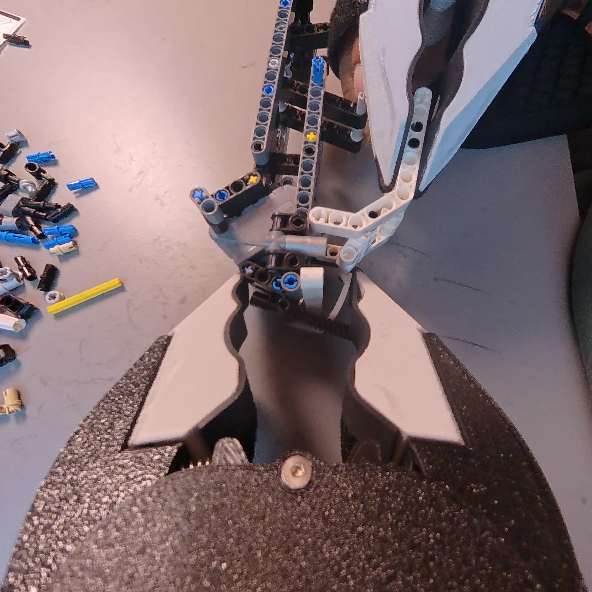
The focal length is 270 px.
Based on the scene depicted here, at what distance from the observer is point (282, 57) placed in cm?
13.1

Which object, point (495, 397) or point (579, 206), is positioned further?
point (579, 206)

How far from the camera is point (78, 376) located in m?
0.15

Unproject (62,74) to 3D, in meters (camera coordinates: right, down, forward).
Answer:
(-0.178, -0.169, 0.216)

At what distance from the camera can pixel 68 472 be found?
56 millimetres

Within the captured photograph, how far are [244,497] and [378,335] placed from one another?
63mm

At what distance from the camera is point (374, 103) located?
0.363ft

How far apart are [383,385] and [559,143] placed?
0.905 feet

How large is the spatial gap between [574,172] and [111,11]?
418 millimetres

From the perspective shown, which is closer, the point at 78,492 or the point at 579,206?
the point at 78,492

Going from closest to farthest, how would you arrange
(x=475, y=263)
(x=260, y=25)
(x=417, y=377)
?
(x=417, y=377) → (x=475, y=263) → (x=260, y=25)

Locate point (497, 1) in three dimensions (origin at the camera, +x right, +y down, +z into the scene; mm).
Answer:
(72, -104, 96)

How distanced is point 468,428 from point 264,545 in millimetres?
52

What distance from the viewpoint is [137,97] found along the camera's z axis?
21.2 centimetres

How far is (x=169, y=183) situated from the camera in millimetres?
188

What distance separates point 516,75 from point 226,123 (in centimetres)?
22.6

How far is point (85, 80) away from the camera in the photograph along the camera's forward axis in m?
0.21

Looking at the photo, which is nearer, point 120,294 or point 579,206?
point 120,294

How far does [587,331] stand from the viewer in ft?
0.49

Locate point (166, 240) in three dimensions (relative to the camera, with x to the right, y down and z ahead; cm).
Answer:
(-8.2, -3.5, 17.4)

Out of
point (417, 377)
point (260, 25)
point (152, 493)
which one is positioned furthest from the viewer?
point (260, 25)

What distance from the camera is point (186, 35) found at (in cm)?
23.7

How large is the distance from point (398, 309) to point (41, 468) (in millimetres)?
184
